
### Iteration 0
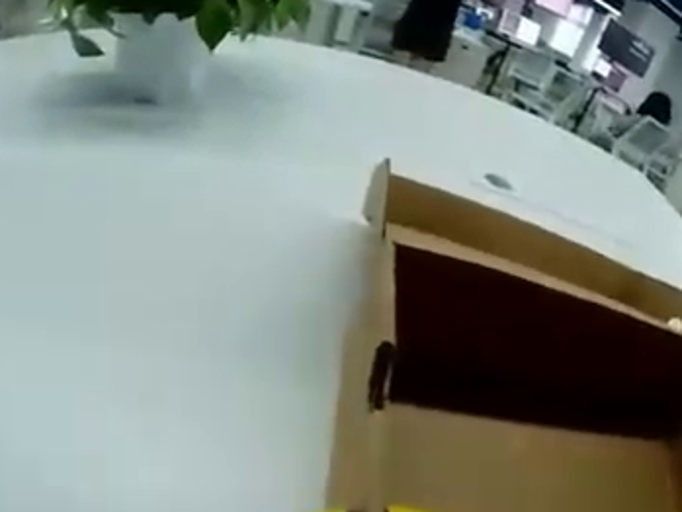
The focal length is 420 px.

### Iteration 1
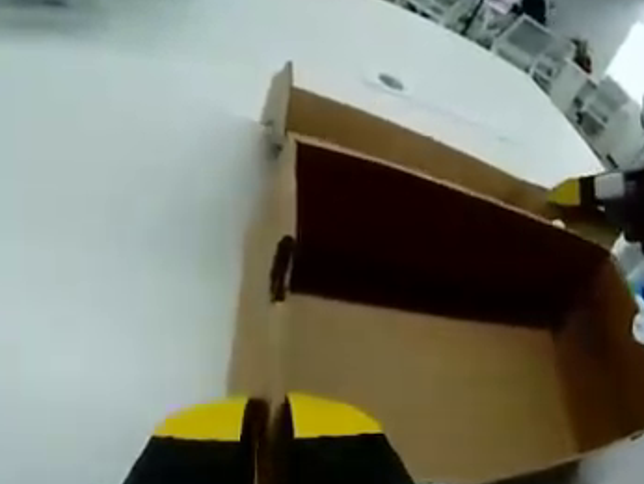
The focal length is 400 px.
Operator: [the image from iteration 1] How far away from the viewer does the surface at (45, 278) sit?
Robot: 178 millimetres
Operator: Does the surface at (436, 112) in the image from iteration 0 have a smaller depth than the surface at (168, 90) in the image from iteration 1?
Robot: no
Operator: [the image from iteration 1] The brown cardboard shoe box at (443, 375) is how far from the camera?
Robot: 233 millimetres
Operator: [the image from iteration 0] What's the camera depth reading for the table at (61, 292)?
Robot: 232 millimetres
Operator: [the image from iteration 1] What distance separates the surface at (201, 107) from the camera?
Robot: 322 millimetres
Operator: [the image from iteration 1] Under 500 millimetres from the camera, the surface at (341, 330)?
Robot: yes
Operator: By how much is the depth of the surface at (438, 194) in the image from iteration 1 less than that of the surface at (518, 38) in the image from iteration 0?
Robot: 2645 millimetres
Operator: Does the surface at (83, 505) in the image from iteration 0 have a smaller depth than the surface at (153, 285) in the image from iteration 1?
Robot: yes
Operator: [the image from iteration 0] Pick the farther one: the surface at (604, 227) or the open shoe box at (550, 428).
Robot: the surface at (604, 227)
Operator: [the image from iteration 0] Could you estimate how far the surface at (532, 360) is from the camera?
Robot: 219 millimetres
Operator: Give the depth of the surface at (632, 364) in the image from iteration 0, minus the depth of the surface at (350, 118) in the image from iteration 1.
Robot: -102 millimetres
